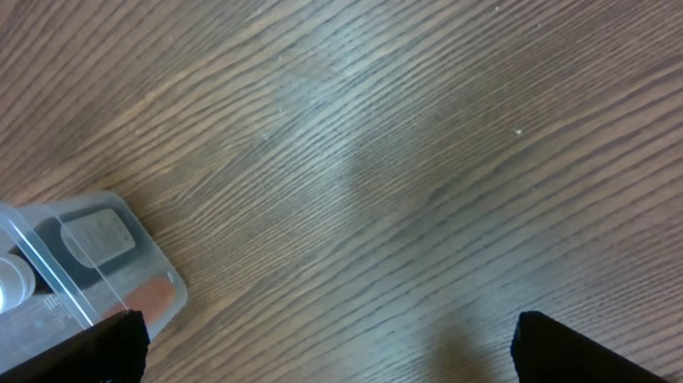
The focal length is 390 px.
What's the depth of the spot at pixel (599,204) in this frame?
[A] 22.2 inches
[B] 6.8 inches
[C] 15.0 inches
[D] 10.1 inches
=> D
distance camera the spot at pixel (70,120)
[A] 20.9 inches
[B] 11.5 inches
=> B
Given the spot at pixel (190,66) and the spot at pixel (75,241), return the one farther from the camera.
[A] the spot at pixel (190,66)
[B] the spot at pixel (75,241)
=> A
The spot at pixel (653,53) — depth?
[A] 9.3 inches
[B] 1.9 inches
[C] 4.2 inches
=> A
